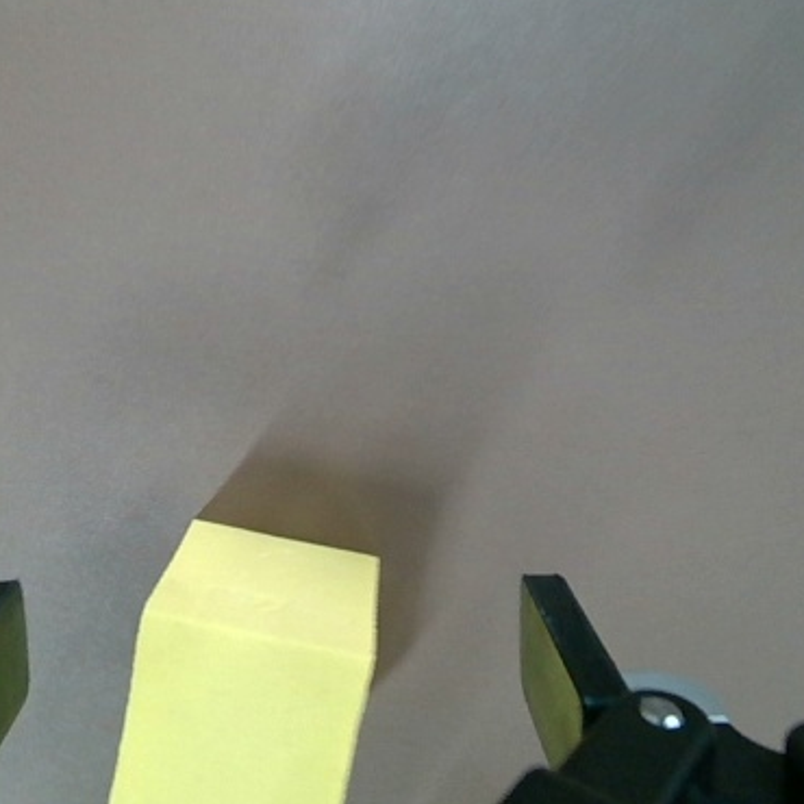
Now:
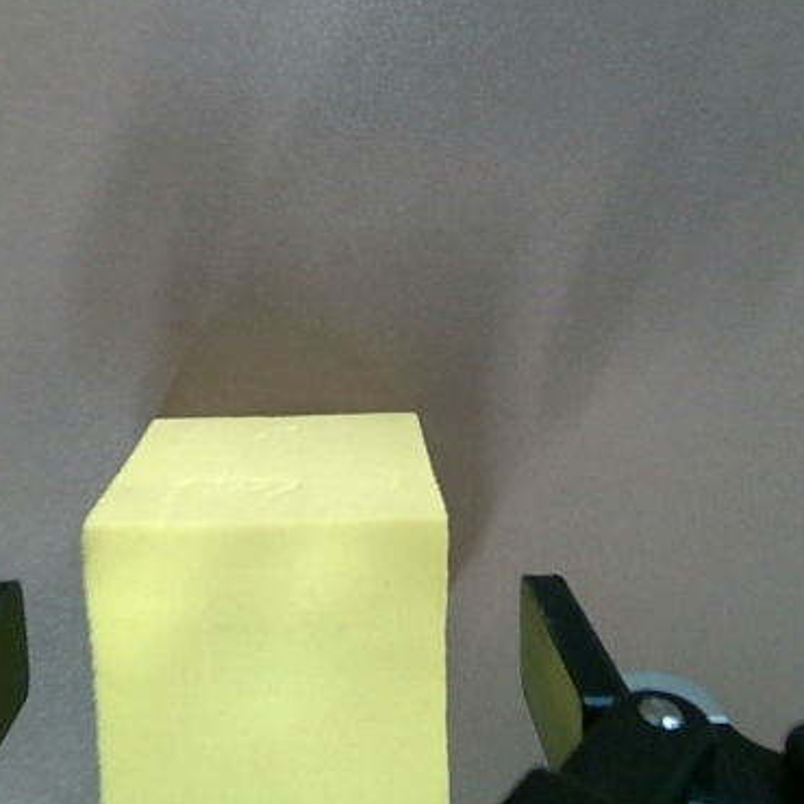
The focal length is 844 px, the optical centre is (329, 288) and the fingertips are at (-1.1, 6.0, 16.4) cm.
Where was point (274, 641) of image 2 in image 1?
[248, 709]
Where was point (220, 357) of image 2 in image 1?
[249, 483]
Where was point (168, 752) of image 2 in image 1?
[164, 765]
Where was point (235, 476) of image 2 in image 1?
[243, 589]
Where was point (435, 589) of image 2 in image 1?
[355, 702]
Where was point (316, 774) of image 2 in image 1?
[254, 800]
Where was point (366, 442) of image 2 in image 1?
[335, 578]
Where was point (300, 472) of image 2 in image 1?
[287, 595]
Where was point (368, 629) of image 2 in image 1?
[307, 716]
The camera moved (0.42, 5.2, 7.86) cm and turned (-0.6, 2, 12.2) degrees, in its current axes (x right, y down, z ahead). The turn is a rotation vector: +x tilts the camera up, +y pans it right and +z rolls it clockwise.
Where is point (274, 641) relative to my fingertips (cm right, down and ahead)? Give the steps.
In image 1: (248, 709)
Lens distortion: small
Corrected for the turn = (248, 709) rotated by (0.6, -2, -12.2) degrees = (309, 710)
Disparity in y = 710 - 641 = 69 px
Pixels from centre = 710 - 288 = 422 px
Depth = (focal length × move down - pixels from centre × move ahead) / disparity = (844 × 5.2 - 422 × 7.86) / 69 = (4388.8 - 3316.92) / 69 = 1071.88 / 69 = 15.5 cm
Right of the camera = (x - centre x) × depth / focal length = (274 - 329) × 15.5 / 844 = -1.0 cm
Down from the camera = (y - centre y) × depth / focal length = (641 - 288) × 15.5 / 844 = 6.5 cm
Offset = (right, down, depth) - fingertips = (-1.0, 6.5, 15.5) - (-1.1, 6.0, 16.4) = (0.1, 0.5, -0.9) cm
Between the fingers? yes
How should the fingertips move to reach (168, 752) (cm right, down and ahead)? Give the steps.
In image 1: (164, 765)
Lens distortion: small
Corrected for the turn = (164, 765) rotated by (0.6, -2, -12.2) degrees = (238, 783)
Disparity in x = 238 - 168 = 70 px
Pixels from centre = 238 - 329 = -91 px
Depth = (focal length × move right - pixels from centre × move ahead) / disparity = (844 × 0.42 - (-91) × 7.86) / 70 = (354.48 - (-715.26)) / 70 = 1069.74 / 70 = 15.3 cm
Right of the camera = (x - centre x) × depth / focal length = (168 - 329) × 15.3 / 844 = -2.9 cm
Down from the camera = (y - centre y) × depth / focal length = (752 - 288) × 15.3 / 844 = 8.4 cm
Offset = (right, down, depth) - fingertips = (-2.9, 8.4, 15.3) - (-1.1, 6.0, 16.4) = (-1.8, 2.4, -1.1) cm
Between the fingers? no
